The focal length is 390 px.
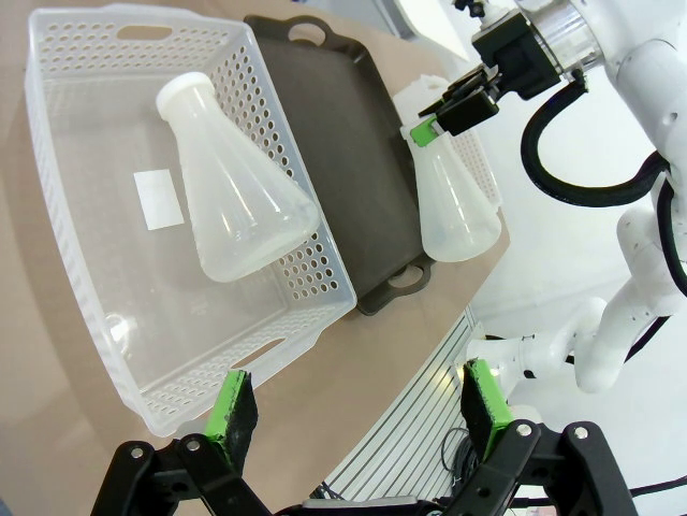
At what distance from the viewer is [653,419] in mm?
1330

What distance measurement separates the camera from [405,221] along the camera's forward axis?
23.65 inches

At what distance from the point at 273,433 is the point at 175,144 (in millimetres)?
281

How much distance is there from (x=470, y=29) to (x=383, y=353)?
4.670 ft

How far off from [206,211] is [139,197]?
69mm

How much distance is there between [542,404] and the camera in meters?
1.66

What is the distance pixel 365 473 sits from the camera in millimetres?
607

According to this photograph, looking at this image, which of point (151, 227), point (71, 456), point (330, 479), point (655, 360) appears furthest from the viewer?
point (655, 360)

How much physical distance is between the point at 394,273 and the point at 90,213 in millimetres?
398

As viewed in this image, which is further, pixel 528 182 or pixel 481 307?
pixel 481 307

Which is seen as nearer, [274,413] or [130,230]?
[130,230]

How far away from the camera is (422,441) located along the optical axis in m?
0.76

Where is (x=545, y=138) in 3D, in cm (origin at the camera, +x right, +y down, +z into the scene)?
(81.4, -50.3, 135.7)

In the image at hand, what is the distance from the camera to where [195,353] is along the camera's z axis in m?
0.30

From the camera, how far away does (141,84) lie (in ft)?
0.98

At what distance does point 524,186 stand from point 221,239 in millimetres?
1505

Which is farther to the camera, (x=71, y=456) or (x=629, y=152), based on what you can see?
(x=629, y=152)

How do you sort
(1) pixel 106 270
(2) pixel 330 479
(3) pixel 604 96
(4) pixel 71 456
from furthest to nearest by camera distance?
(3) pixel 604 96
(2) pixel 330 479
(1) pixel 106 270
(4) pixel 71 456

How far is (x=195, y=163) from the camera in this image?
277mm

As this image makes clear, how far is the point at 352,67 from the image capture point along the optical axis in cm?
59.1

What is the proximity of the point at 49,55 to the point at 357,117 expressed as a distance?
44.3 cm

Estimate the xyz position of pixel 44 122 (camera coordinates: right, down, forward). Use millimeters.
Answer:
(-177, -84, 171)

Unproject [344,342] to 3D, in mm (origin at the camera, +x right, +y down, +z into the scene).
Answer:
(1, 90, 437)
